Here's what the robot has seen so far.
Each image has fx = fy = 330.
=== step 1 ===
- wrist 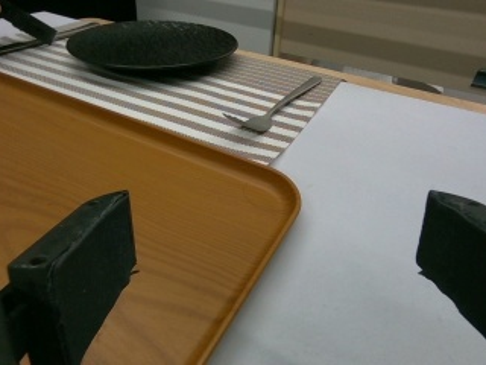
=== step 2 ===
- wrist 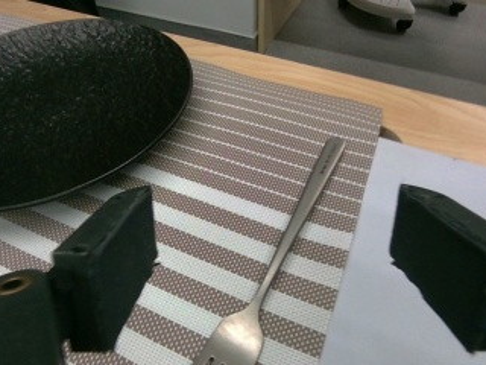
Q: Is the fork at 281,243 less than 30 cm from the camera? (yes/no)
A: yes
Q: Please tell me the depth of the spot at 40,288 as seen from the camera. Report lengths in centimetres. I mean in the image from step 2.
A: ~6.1 cm
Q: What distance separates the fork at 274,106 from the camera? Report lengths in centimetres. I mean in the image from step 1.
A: ~32.4 cm
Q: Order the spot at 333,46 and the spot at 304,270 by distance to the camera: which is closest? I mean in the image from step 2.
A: the spot at 304,270
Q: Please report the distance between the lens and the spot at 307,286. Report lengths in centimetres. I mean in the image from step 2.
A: ~16.8 cm
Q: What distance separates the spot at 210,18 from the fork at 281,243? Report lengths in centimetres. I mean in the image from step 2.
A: ~135.9 cm
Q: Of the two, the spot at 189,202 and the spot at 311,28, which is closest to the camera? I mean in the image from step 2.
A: the spot at 189,202
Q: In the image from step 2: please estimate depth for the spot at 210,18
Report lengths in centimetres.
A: ~133.5 cm
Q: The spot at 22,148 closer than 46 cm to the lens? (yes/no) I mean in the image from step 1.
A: yes
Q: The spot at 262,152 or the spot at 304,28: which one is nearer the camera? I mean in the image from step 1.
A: the spot at 262,152
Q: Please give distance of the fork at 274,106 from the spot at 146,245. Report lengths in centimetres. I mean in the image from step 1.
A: ~19.9 cm
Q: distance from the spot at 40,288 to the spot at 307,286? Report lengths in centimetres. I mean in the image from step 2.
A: ~13.2 cm
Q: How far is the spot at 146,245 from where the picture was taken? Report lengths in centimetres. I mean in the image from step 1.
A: ~17.9 cm
